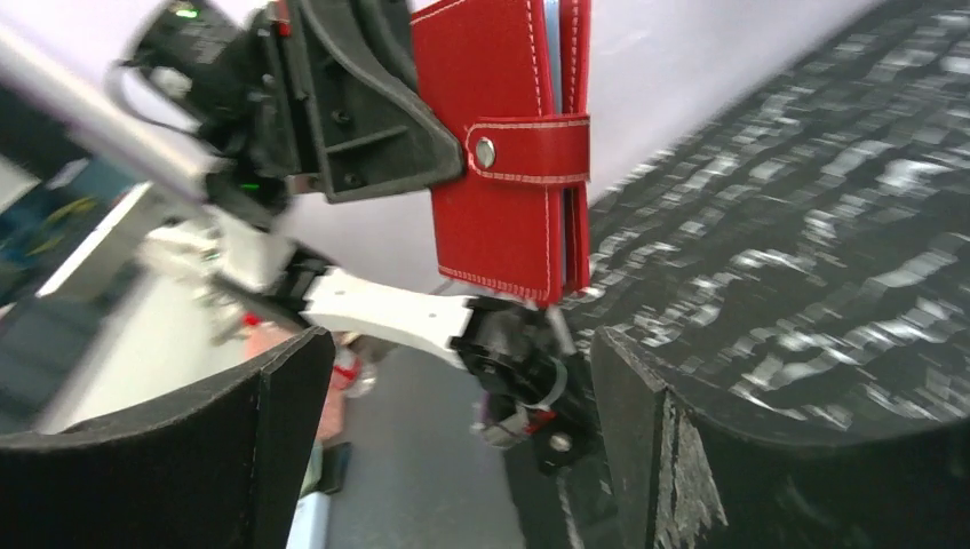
1. Project the fingertip-to-card holder @ [505, 150] vector onto the approach axis: how long is it?
52 millimetres or so.
2. L/R offset to the card holder @ [505, 150] from the tips?
Roughly 15 millimetres right for the card holder @ [505, 150].
